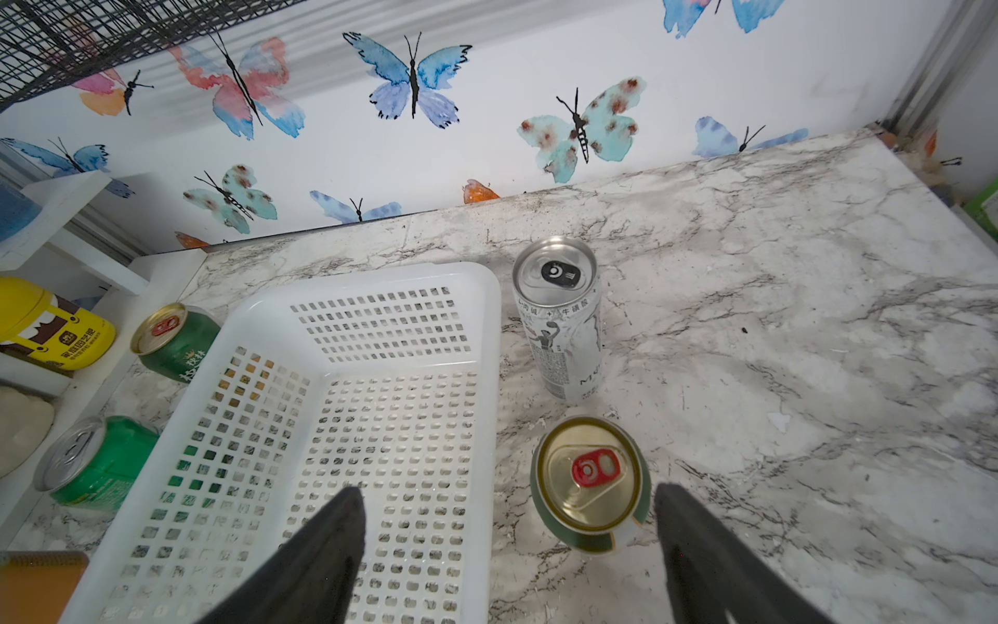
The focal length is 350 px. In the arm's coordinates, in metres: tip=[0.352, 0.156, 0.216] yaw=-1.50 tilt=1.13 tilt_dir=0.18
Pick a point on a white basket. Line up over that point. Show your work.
White basket: at (344, 388)
Where the gripper would land: (566, 565)
Error right in the image ≈ -0.219 m
Error up in the image ≈ 0.146 m
Image right, in the arm's axes = (cos(yaw), sin(yaw)) = (cos(-1.50), sin(-1.50)) = (0.071, -0.997)
Image up, in the arm's axes = (-sin(yaw), cos(yaw)) = (0.997, 0.071)
Move = error right × image right + error up × image up = -0.219 × (0.071, -0.997) + 0.146 × (0.997, 0.071) = (0.130, 0.229) m
Target = tip + move = (0.352, 0.156) + (0.130, 0.229) = (0.482, 0.385) m
Distance to move = √(0.130² + 0.229²) = 0.263 m
Lined up already (within 0.02 m)? 0.263 ≥ 0.02, so no
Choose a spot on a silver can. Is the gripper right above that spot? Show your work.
Silver can: at (556, 282)
Where the gripper would land: (566, 565)
Error right in the image ≈ 0.019 m (measured in the arm's xy plane; from this camera angle, the point appears left of the landing spot)
Error up in the image ≈ 0.125 m
Image right, in the arm's axes = (cos(yaw), sin(yaw)) = (cos(-1.50), sin(-1.50)) = (0.071, -0.997)
Image up, in the arm's axes = (-sin(yaw), cos(yaw)) = (0.997, 0.071)
Move = error right × image right + error up × image up = 0.019 × (0.071, -0.997) + 0.125 × (0.997, 0.071) = (0.126, -0.010) m
Target = tip + move = (0.352, 0.156) + (0.126, -0.010) = (0.478, 0.146) m
Distance to move = √(0.126² + (-0.010)²) = 0.126 m
Lined up (within 0.02 m)? 0.126 ≥ 0.02, so no
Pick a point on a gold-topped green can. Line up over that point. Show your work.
Gold-topped green can: at (590, 479)
Where the gripper would land: (566, 565)
Error right in the image ≈ 0.025 m
Error up in the image ≈ 0.027 m
Image right, in the arm's axes = (cos(yaw), sin(yaw)) = (cos(-1.50), sin(-1.50)) = (0.071, -0.997)
Image up, in the arm's axes = (-sin(yaw), cos(yaw)) = (0.997, 0.071)
Move = error right × image right + error up × image up = 0.025 × (0.071, -0.997) + 0.027 × (0.997, 0.071) = (0.029, -0.023) m
Target = tip + move = (0.352, 0.156) + (0.029, -0.023) = (0.381, 0.133) m
Distance to move = √(0.029² + (-0.023)²) = 0.037 m
Lined up already (within 0.02 m)? 0.037 ≥ 0.02, so no
